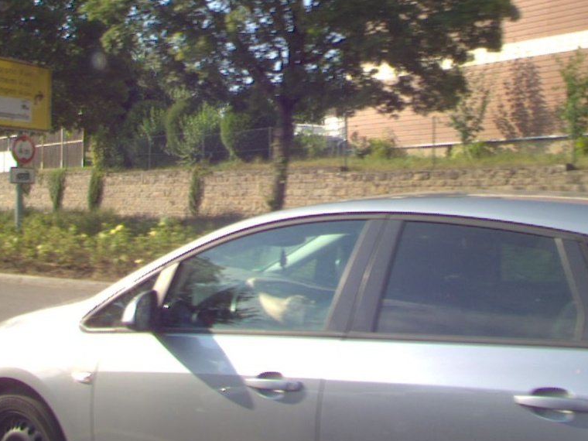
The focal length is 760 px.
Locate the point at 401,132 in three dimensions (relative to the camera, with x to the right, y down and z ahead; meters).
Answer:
(3.37, -2.67, 23.96)

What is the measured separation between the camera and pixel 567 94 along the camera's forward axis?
1905 centimetres

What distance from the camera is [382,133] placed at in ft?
80.2

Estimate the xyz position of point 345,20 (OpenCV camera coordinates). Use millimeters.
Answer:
(720, -2713, 10600)

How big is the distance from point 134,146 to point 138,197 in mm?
2878

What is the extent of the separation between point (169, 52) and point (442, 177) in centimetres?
830

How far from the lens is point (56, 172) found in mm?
32929

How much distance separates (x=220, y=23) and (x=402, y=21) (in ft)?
10.7

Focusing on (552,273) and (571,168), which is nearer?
(552,273)

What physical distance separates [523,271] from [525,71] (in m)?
19.8

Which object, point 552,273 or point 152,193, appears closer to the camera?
point 552,273

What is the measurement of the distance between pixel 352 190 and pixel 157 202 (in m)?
9.28

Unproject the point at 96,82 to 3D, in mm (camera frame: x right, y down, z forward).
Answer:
(-4516, -3029, 17061)

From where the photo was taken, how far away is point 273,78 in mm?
12953

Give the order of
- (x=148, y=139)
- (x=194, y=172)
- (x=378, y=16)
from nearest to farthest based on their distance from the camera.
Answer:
(x=378, y=16)
(x=194, y=172)
(x=148, y=139)

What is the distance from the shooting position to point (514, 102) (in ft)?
69.2

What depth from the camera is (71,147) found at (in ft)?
120

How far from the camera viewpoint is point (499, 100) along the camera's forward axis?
21.4 m

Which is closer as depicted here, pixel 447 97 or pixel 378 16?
pixel 378 16

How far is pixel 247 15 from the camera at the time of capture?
10920mm

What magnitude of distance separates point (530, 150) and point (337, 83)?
10.7 m

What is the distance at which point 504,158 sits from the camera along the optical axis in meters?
19.9

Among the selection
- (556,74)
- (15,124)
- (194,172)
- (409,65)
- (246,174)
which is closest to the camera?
(409,65)
